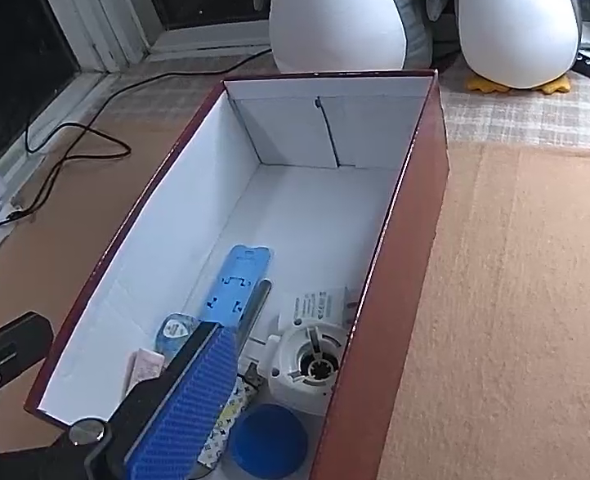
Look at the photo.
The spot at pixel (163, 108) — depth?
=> 25 inches
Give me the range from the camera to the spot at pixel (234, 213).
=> 18 inches
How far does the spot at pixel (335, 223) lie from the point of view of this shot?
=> 17 inches
